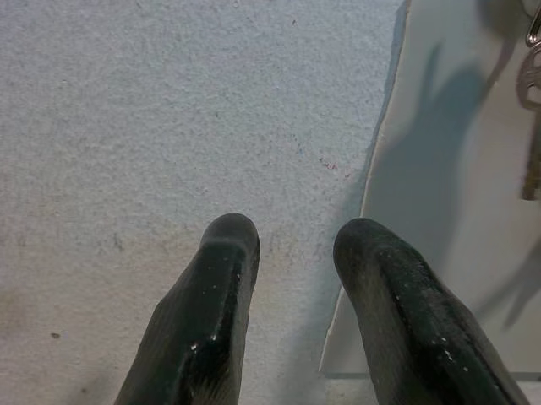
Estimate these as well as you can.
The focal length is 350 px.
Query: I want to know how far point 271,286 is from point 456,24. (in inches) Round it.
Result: Roughly 5 inches.
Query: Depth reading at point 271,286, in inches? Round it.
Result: Roughly 7 inches.
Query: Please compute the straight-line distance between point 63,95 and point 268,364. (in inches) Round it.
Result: Roughly 6 inches.
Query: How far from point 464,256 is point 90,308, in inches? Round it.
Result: Roughly 7 inches.
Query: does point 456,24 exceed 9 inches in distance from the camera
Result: No.
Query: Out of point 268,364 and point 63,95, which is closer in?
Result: Point 63,95.
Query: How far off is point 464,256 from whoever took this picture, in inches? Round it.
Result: Roughly 7 inches.
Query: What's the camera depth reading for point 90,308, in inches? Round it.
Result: Roughly 6 inches.
